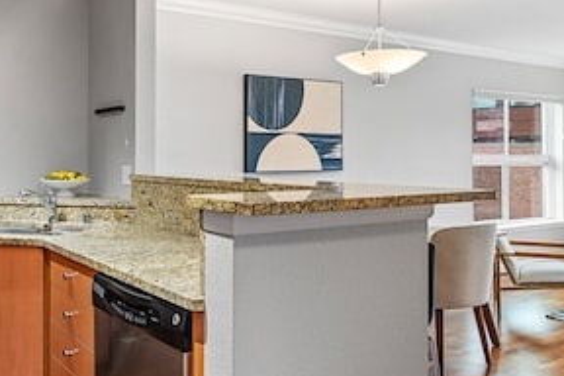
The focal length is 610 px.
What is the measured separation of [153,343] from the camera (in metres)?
1.72

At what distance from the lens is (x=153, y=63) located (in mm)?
3422

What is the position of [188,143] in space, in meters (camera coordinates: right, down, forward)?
(-0.72, -0.34, 4.60)

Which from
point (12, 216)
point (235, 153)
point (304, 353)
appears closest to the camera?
point (304, 353)

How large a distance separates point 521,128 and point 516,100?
1.31ft

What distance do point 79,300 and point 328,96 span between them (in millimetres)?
3591

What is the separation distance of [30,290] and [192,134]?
2247 mm

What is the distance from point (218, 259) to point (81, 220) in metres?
2.01

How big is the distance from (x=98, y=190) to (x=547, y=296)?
4166 millimetres

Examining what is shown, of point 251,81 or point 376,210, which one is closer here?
point 376,210

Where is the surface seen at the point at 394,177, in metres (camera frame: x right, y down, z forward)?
(1.05, -0.11, 6.04)

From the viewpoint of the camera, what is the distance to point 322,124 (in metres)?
5.37

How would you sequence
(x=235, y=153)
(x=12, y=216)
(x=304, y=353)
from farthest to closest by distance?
(x=235, y=153), (x=12, y=216), (x=304, y=353)

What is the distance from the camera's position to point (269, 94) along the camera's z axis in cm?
500

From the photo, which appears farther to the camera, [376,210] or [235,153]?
[235,153]

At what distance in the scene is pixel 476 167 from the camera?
6924mm

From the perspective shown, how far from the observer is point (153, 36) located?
11.3ft

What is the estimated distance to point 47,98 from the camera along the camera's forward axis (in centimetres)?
366

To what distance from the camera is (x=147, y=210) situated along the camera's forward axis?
9.80ft

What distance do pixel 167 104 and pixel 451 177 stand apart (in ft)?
11.0

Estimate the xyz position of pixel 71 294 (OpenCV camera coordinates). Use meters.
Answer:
(-0.83, 0.42, 2.30)

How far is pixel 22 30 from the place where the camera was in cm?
357
